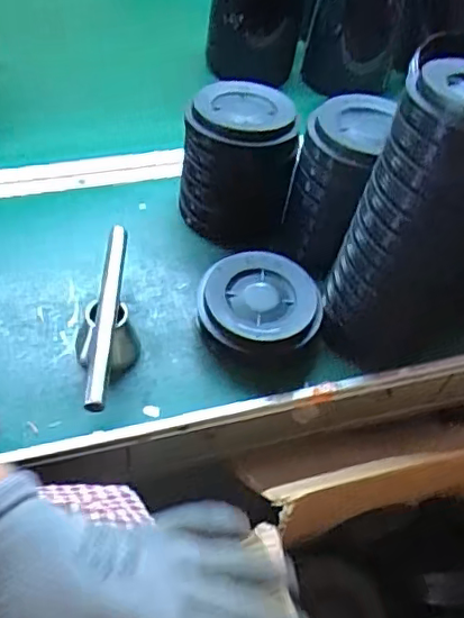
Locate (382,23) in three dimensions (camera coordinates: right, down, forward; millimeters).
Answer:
(214, -406, 923)

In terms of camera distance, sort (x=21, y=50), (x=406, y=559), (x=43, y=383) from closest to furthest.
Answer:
1. (x=43, y=383)
2. (x=406, y=559)
3. (x=21, y=50)

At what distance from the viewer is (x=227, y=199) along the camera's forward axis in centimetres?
71.0

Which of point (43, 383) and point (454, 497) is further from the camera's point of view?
point (454, 497)

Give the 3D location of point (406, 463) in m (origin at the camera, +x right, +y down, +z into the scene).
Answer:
(0.168, 0.149, 0.606)

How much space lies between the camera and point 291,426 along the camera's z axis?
0.726 meters

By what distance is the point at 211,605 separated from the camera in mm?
295

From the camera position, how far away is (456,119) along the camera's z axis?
479mm

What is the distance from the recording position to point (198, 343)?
627 millimetres

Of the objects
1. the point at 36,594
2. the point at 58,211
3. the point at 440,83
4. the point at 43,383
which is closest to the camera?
the point at 36,594

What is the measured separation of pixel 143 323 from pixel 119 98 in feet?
2.956

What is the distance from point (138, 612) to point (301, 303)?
0.391 meters

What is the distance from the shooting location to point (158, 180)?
0.762m

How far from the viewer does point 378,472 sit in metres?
0.597

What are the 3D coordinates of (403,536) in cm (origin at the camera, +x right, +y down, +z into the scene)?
(18.2, 24.1, 66.2)

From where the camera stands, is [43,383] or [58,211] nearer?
[43,383]

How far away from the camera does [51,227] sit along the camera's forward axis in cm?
71.4

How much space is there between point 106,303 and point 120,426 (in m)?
0.113

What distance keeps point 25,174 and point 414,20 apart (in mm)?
602

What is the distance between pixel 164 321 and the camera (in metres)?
0.642

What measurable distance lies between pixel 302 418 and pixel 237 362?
9.3cm

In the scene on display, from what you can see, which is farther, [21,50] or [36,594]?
[21,50]

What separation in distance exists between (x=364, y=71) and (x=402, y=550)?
0.695m
